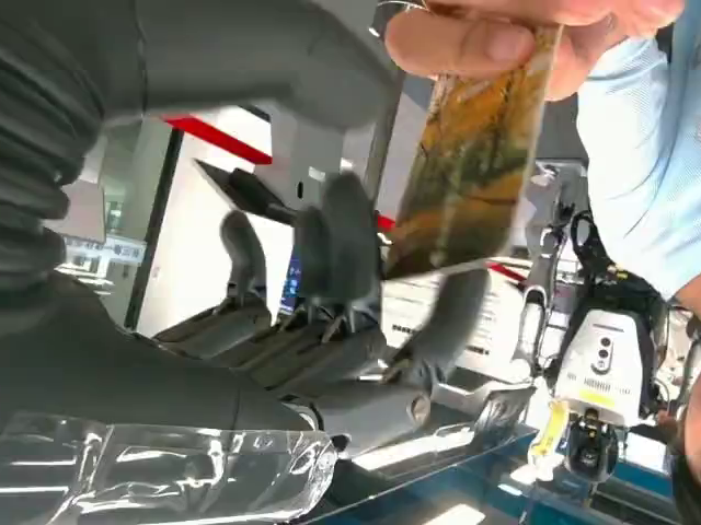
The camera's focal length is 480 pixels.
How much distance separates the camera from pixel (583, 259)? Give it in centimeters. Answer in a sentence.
Measured from the camera, pixel (583, 259) is 172.9 centimeters away.

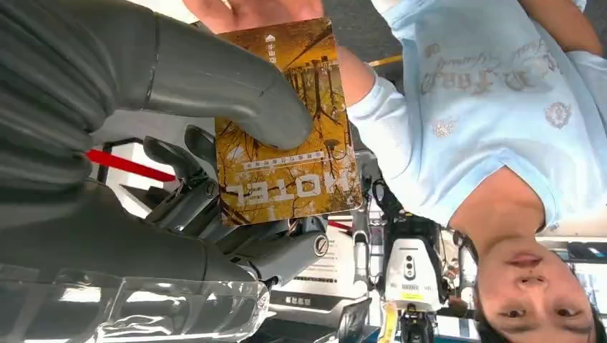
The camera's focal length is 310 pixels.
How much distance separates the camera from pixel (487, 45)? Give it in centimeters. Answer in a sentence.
Measured from the camera, pixel (487, 45) is 59.3 centimeters away.

